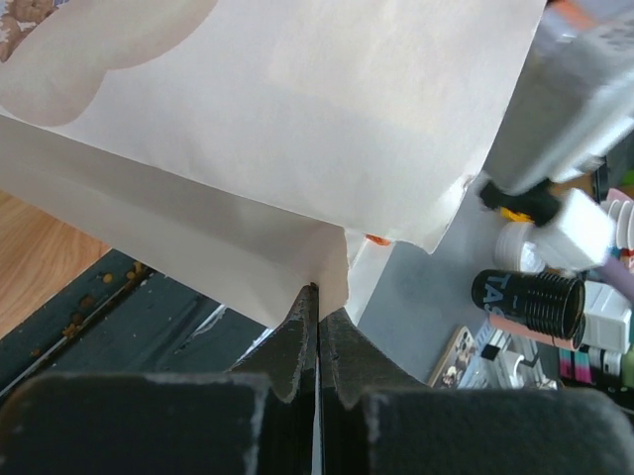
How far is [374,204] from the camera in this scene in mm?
100

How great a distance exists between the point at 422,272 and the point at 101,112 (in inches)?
19.86

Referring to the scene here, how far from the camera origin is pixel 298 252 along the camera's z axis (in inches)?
5.26

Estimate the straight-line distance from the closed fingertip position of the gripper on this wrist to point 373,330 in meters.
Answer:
0.39

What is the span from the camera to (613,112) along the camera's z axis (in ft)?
0.30

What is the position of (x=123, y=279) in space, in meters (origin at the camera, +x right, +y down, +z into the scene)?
(-0.149, 0.032, 0.330)

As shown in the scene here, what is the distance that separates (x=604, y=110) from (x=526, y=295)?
0.57 metres

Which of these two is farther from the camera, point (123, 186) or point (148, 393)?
point (123, 186)

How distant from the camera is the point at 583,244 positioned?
12.3 centimetres

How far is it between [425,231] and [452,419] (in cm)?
7.1

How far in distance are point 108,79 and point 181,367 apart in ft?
0.94

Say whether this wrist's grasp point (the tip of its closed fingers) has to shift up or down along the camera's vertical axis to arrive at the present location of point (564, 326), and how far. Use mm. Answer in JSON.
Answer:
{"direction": "down", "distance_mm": 104}

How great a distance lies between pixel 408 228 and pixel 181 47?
0.07 m

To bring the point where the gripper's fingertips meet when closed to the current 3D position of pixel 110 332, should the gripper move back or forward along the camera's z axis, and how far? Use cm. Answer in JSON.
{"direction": "forward", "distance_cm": 16.4}

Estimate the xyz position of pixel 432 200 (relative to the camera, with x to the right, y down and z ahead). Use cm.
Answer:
(2.6, -0.8, 9.7)

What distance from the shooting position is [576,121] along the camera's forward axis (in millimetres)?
92

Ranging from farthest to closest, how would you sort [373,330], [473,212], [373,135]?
[473,212] > [373,330] > [373,135]

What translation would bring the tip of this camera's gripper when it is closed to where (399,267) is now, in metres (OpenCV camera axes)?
(0.104, 0.019, 0.389)

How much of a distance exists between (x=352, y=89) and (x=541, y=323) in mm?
605

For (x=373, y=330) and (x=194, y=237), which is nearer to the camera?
(x=194, y=237)

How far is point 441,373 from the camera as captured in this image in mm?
622

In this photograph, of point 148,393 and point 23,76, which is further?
point 23,76

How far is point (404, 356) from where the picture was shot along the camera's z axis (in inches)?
22.53

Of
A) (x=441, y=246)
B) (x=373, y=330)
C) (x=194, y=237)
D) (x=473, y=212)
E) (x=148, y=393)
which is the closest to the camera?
(x=148, y=393)

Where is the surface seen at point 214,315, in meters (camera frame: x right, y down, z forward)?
(-0.088, 0.067, 0.367)

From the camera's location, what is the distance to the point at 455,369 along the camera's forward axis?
2.128 feet

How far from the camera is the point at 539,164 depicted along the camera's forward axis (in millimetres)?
102
